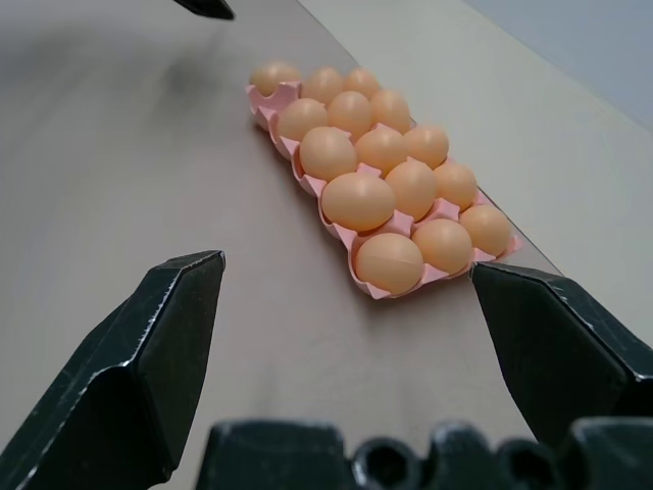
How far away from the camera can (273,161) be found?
1.139 feet

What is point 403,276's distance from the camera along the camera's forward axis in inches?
9.32

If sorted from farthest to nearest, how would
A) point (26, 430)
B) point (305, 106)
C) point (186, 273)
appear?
point (305, 106)
point (186, 273)
point (26, 430)

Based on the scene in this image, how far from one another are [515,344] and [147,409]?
2.75 inches

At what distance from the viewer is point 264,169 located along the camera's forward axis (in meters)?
0.34

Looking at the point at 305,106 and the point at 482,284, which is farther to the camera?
the point at 305,106

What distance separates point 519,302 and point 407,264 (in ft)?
0.52

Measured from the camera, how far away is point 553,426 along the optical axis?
70 mm

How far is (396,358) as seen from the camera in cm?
23.6

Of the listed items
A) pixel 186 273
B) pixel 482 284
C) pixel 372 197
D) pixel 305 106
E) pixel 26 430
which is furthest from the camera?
pixel 305 106

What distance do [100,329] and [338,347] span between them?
183 millimetres

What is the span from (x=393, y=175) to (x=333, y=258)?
0.08 meters

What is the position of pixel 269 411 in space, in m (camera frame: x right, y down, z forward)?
(-0.026, 0.084, 0.201)

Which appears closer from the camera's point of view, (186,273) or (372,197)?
(186,273)

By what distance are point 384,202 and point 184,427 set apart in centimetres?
21.1

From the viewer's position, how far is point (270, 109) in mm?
336

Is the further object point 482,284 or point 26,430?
point 482,284

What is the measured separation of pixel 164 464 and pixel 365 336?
0.610ft

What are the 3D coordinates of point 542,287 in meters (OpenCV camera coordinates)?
(0.040, 0.008, 0.073)

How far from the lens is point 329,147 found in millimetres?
287

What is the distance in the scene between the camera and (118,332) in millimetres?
61

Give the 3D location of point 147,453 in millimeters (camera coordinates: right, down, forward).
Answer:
(-28, 34, 64)

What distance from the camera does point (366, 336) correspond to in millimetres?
243
